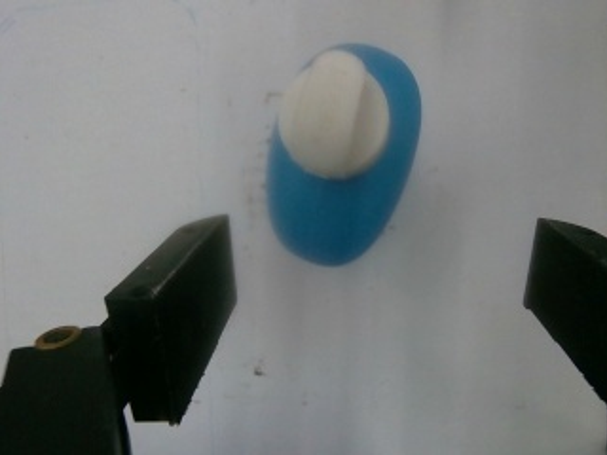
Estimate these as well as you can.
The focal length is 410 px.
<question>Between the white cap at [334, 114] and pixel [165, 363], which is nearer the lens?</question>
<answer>pixel [165, 363]</answer>
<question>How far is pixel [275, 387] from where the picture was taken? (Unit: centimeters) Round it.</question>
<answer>32cm</answer>
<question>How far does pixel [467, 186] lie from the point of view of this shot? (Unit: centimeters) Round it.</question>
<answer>29cm</answer>
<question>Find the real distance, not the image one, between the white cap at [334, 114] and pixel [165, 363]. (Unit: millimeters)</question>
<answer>72mm</answer>
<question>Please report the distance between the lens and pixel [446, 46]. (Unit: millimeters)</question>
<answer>287mm</answer>
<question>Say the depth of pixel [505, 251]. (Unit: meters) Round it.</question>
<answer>0.28m</answer>
